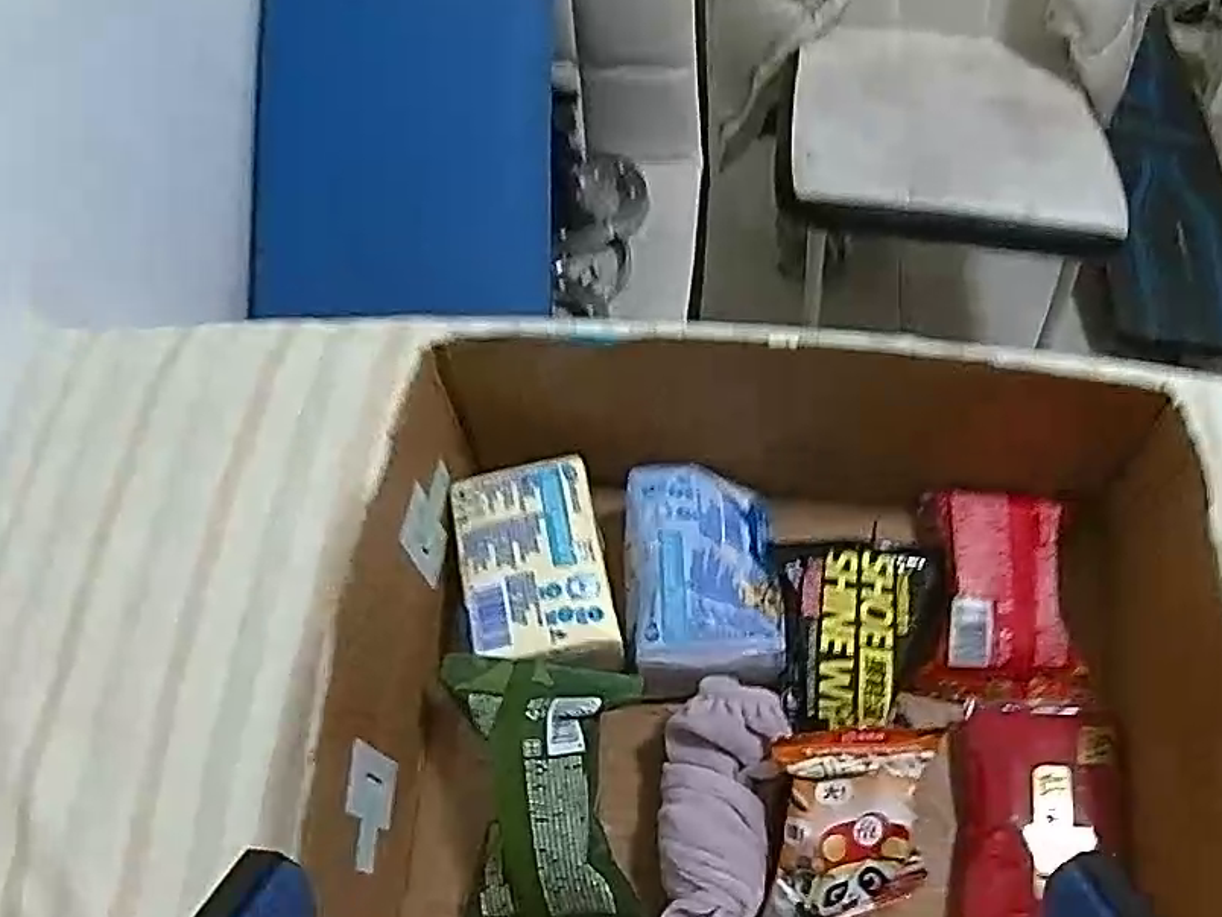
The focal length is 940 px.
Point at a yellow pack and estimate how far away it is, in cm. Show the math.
Location: (534, 560)
Edges: (459, 586), (604, 557)
Apparent size = sqrt((604 - 459)**2 + (586 - 557)**2) = 148 px
True size ~ 6.2 cm
Distance from the camera = focal length * true size / apparent size = 940 * 6.2 / 148 = 39.4 cm
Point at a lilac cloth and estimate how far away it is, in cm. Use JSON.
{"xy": [716, 818], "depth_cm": 34.7}
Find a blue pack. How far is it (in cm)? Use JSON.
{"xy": [701, 571], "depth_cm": 39.4}
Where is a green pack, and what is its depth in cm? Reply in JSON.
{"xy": [549, 803], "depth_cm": 33.5}
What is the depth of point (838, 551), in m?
0.413
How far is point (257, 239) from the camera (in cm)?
78.3
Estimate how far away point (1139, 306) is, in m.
1.257
